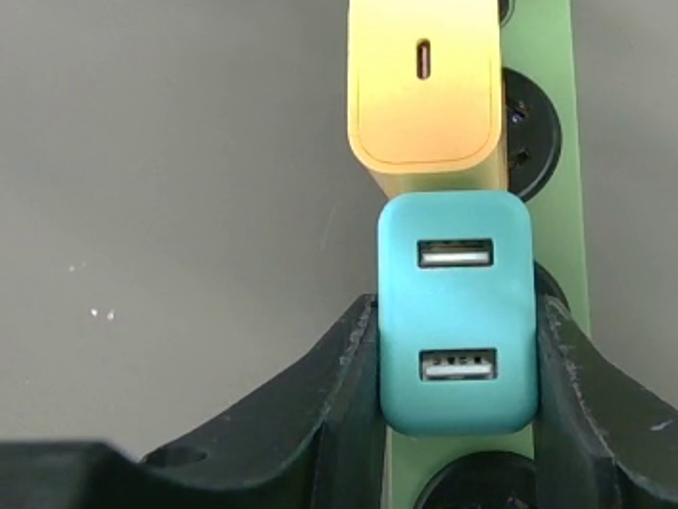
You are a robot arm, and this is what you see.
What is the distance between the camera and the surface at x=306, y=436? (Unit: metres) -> 0.084 metres.
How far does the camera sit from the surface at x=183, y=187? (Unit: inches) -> 8.9 inches.
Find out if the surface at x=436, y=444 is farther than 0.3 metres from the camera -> No.
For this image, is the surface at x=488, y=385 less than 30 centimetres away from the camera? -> Yes.
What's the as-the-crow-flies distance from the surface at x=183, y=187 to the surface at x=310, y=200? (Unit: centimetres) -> 3.8 centimetres.
